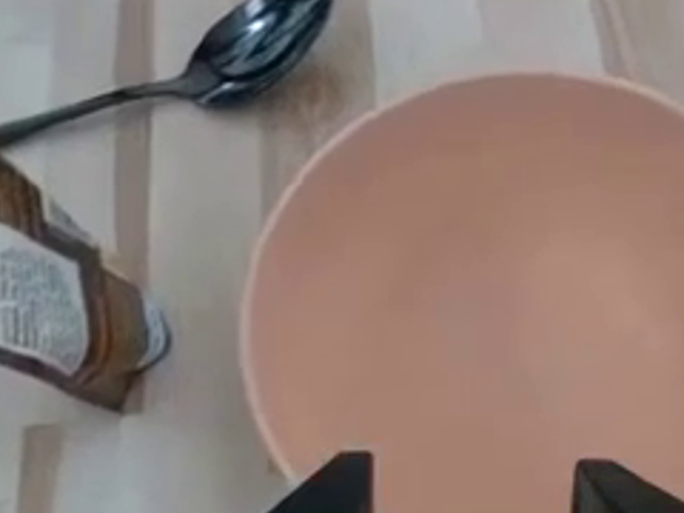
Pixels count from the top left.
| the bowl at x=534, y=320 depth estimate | 299 mm. |
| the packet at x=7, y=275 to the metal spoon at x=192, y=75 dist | 138 mm. |
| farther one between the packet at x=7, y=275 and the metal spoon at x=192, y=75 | The metal spoon. |
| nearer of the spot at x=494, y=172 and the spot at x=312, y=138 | The spot at x=494, y=172. |
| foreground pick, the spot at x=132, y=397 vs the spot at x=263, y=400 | The spot at x=263, y=400. |
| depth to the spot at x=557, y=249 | 298 mm. |
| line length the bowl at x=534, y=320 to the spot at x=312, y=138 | 118 mm. |
